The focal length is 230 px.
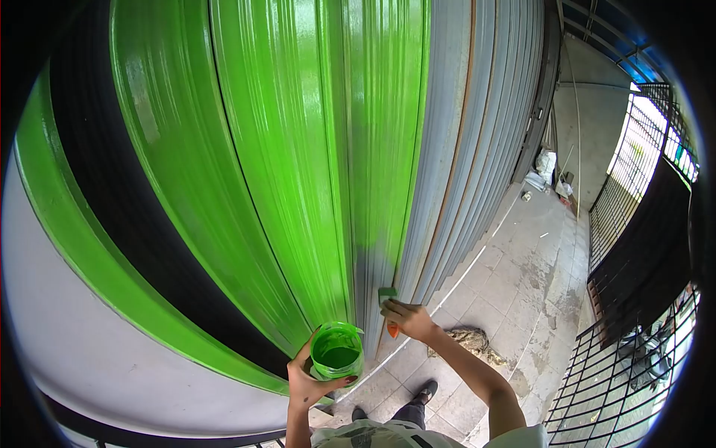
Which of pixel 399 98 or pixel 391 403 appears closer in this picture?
pixel 399 98

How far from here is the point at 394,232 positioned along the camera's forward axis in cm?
45.4

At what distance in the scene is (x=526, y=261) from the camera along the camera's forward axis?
1628 mm

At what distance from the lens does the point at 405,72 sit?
0.799 feet

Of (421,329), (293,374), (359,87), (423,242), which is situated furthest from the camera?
(423,242)

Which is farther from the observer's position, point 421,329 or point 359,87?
point 421,329

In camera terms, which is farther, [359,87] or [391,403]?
[391,403]

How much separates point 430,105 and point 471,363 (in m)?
0.513

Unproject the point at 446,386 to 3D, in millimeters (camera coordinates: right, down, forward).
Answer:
(537, 914, 1057)

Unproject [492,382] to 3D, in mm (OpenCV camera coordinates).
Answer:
(260, 285, 308)

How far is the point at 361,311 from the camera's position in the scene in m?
0.721

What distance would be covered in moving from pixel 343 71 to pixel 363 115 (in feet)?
0.234

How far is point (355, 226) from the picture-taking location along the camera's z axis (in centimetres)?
44.7

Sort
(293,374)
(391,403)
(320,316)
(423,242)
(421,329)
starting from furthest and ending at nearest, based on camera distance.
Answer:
(391,403) → (423,242) → (320,316) → (421,329) → (293,374)

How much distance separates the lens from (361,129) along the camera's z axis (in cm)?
31.2

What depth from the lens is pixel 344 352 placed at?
415mm

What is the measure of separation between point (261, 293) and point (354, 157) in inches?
9.81

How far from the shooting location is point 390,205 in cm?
40.8

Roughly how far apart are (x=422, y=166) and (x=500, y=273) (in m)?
1.577

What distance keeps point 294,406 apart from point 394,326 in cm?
24.4

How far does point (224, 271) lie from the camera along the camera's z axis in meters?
0.217

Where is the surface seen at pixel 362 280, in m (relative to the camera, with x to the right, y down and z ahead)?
(0.018, 0.123, 0.585)

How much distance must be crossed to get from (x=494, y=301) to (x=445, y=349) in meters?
1.332
